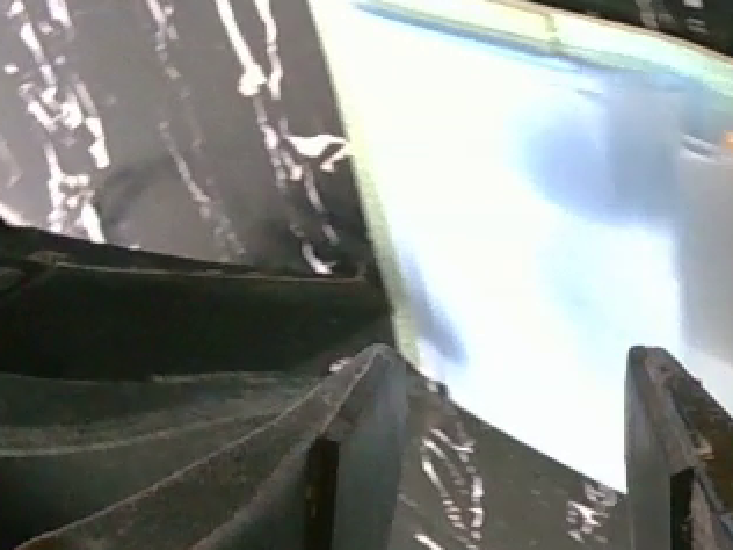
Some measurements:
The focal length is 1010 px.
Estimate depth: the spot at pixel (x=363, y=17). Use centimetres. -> 19.3 cm
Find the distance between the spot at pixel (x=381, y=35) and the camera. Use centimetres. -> 19.1 cm
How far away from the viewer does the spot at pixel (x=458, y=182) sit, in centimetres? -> 19.8 cm
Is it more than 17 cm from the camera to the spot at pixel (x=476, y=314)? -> Yep
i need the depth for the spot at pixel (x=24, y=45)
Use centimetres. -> 33.2 cm
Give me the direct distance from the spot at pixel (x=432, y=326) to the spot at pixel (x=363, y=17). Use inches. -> 3.0 in
